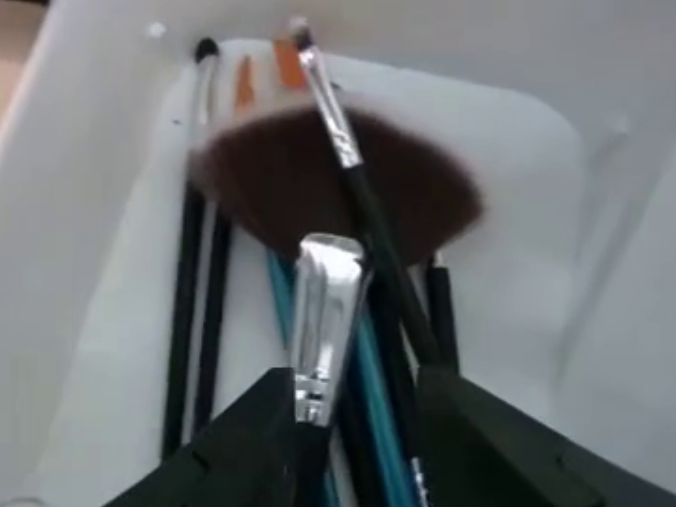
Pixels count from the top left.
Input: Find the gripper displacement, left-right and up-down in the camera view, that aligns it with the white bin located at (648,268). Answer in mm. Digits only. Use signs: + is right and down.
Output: (61, -16)
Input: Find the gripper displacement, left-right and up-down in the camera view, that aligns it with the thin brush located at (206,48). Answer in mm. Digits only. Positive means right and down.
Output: (-41, -61)
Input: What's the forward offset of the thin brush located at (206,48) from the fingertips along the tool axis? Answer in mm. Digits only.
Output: 98
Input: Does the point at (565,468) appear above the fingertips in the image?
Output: no
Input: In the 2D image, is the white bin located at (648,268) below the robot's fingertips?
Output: no
